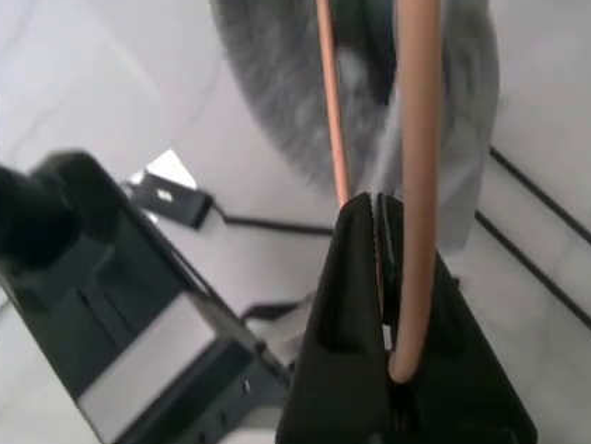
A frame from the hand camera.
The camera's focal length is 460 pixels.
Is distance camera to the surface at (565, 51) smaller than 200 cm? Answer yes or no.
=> yes
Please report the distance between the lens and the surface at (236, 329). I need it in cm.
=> 41.5 cm
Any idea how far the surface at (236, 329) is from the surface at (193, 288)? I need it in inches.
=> 2.1 in
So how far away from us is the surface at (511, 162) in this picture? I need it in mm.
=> 1087 mm
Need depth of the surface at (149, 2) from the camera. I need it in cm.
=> 151.4 cm
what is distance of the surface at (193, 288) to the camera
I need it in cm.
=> 42.0 cm
